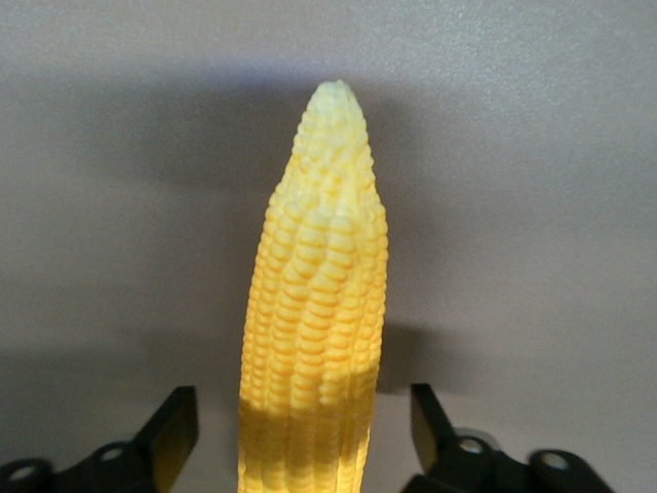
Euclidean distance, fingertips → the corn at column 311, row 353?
about 5.9 centimetres
